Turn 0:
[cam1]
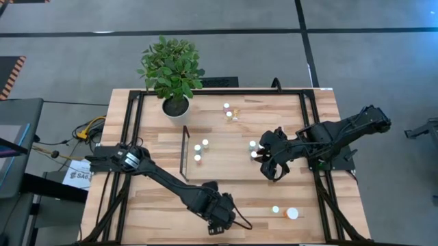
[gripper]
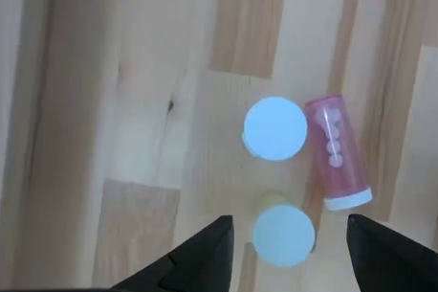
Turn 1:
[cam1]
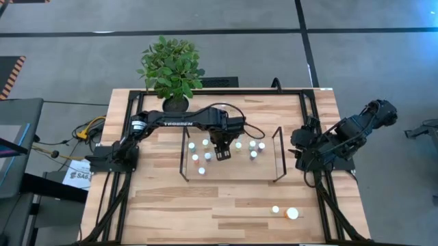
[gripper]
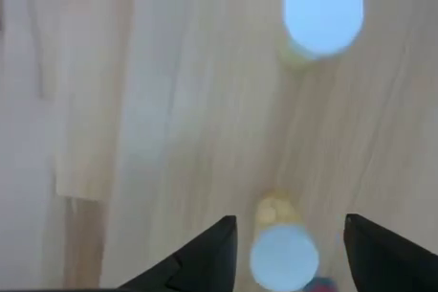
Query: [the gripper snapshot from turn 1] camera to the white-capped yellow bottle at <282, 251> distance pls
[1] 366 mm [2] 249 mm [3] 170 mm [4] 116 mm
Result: [4] 116 mm
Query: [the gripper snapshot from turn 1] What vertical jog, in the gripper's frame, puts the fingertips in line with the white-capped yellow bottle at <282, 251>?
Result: 11 mm down.
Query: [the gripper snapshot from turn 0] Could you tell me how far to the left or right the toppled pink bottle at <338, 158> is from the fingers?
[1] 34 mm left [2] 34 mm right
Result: [2] 34 mm right
